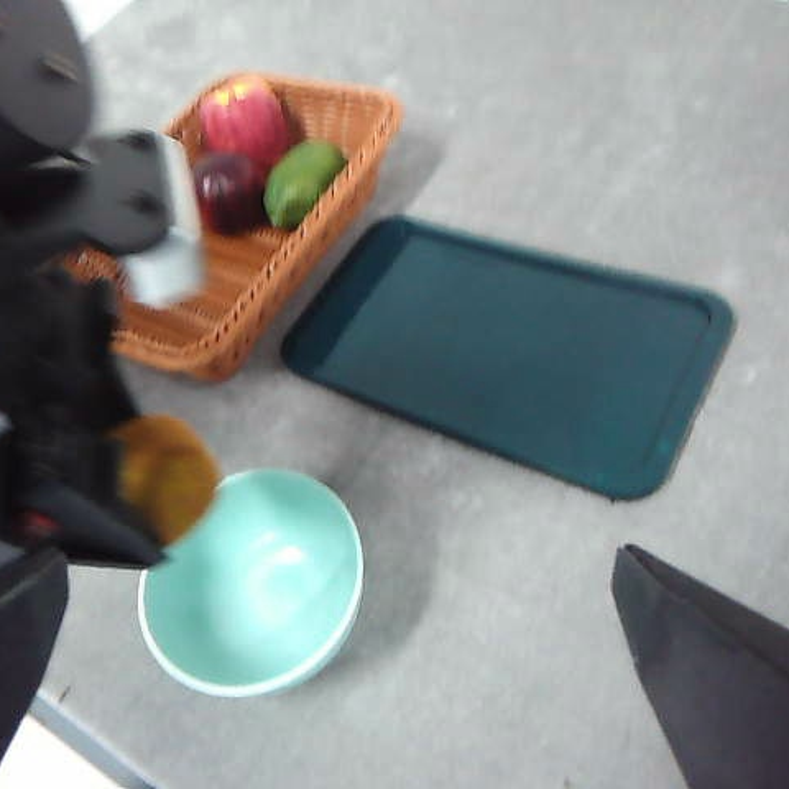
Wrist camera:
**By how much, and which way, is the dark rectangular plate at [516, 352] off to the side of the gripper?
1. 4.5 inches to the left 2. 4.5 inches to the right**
2

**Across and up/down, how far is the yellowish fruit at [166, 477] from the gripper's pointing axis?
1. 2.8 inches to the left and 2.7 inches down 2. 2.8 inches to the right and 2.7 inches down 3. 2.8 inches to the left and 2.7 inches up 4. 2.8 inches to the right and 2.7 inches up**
1

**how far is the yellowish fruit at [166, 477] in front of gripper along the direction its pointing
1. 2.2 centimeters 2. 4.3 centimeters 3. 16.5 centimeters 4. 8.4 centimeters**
3

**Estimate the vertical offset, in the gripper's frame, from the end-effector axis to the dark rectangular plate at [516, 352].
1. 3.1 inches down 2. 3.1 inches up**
1

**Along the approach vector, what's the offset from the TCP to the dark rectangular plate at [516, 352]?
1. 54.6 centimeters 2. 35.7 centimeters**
2

